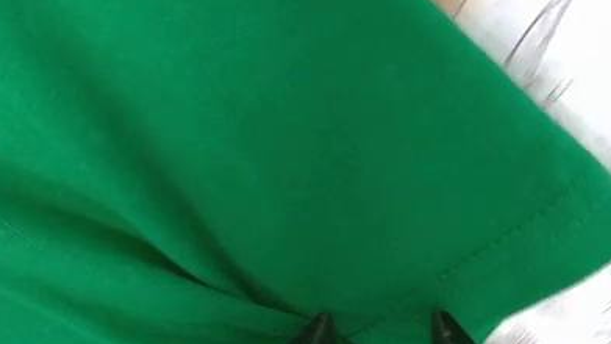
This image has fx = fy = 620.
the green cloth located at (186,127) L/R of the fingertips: left
